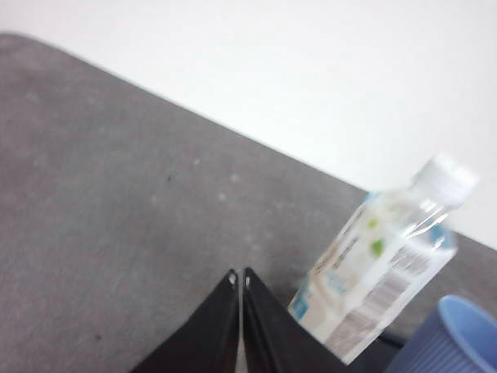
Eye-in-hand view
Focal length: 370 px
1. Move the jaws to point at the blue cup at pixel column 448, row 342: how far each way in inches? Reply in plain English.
Shift it 6.0 in to the right and 5.2 in down.
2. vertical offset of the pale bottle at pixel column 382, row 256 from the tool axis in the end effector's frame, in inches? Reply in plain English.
In the end effector's frame, the vertical correction needed to align with the pale bottle at pixel column 382, row 256 is 1.9 in down.
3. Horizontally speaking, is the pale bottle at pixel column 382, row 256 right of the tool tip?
Yes
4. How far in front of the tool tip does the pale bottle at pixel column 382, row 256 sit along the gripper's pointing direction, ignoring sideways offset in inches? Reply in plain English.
3.8 in forward.
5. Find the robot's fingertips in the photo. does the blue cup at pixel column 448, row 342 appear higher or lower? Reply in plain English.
The blue cup at pixel column 448, row 342 is lower in the photo.
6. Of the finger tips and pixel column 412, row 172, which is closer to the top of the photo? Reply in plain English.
Pixel column 412, row 172 is nearer the top of the photo than the finger tips.
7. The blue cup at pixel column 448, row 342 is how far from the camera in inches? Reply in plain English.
Close to 10.9 in.
